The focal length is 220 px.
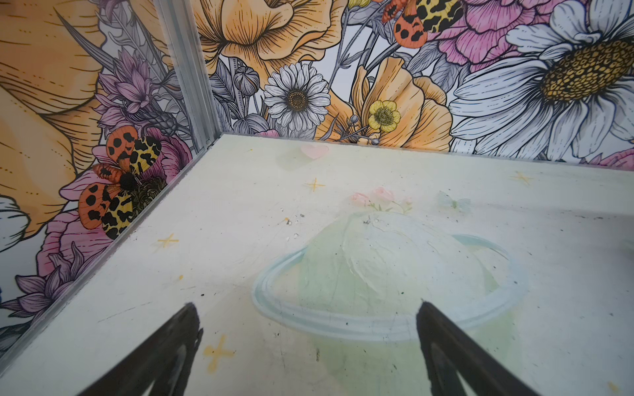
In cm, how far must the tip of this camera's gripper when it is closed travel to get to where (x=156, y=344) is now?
5.4

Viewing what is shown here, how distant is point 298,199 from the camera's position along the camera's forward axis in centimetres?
31.1

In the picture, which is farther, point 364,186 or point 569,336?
point 364,186

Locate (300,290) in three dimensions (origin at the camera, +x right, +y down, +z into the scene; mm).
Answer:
(-10, 89, 214)

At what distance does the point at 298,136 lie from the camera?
48.0 cm

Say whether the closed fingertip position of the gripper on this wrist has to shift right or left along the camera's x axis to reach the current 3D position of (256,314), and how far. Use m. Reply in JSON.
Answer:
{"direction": "left", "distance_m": 0.047}

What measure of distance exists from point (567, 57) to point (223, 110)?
582 millimetres

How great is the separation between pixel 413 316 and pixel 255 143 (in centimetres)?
35.7

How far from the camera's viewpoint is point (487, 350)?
17.9 centimetres

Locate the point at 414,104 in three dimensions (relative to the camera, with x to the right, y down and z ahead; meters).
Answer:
(0.188, -0.148, 0.402)

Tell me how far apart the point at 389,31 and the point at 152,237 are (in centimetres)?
42.5

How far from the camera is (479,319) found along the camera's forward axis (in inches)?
7.70

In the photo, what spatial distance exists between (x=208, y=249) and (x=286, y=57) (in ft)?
1.060

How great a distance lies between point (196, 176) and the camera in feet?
1.134

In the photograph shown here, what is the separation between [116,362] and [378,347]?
20.3cm

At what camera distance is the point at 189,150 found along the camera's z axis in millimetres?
453

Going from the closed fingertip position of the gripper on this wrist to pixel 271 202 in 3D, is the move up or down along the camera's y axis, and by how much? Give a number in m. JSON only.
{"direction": "up", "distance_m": 0.037}

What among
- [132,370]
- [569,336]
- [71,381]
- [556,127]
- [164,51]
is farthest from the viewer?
[556,127]

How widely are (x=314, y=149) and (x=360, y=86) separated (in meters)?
0.133

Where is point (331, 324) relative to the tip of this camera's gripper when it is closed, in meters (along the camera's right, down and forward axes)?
(0.019, 0.057, 0.098)

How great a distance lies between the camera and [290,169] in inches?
14.31

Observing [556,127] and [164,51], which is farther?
[556,127]

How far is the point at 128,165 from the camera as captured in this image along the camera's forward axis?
319mm

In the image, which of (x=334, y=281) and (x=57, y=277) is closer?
(x=334, y=281)

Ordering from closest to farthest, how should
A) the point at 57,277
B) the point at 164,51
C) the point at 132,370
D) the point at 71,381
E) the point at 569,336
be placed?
1. the point at 132,370
2. the point at 71,381
3. the point at 569,336
4. the point at 57,277
5. the point at 164,51

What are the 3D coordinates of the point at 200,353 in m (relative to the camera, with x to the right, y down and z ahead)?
(-0.087, 0.120, 0.175)

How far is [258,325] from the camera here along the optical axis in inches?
7.50
